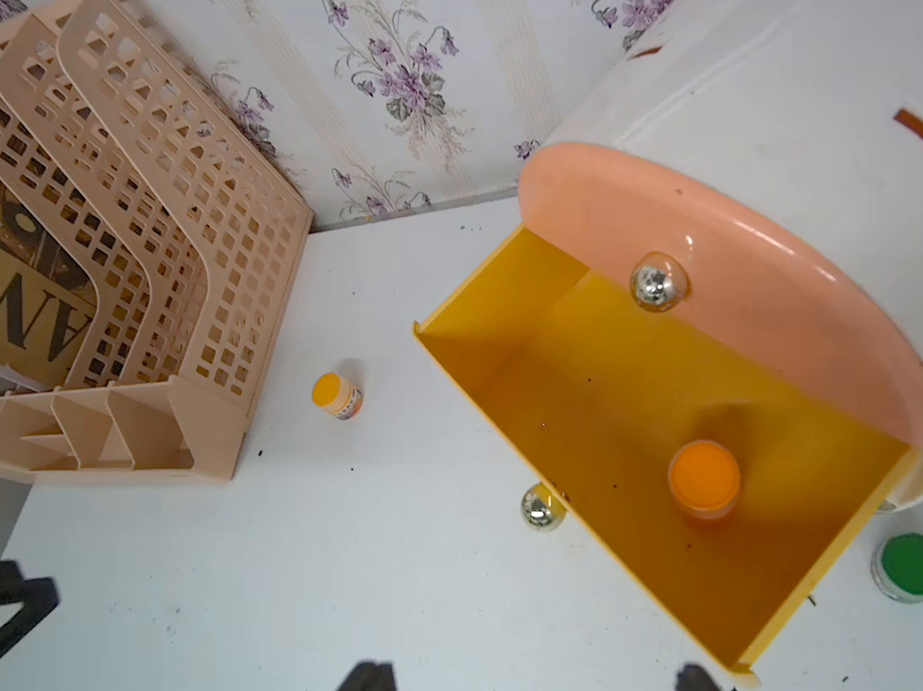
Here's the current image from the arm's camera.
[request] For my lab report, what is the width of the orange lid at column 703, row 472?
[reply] 3.3 cm
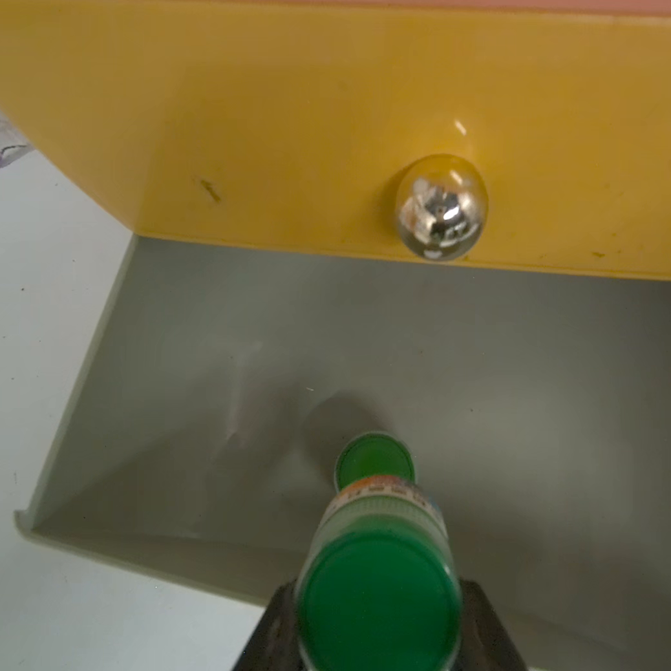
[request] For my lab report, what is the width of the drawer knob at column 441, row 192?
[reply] 2.1 cm
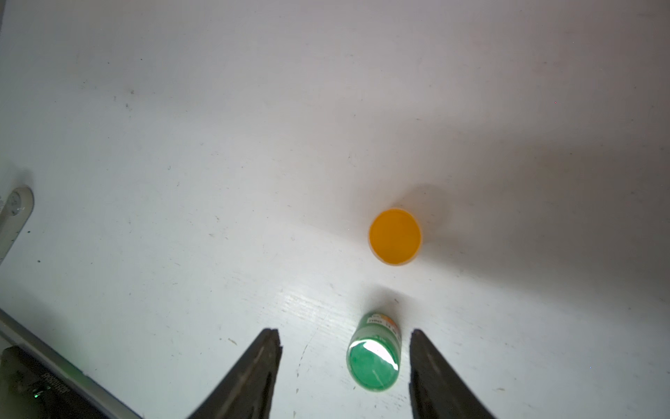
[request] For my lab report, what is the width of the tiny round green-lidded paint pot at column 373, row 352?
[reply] 3.2 cm
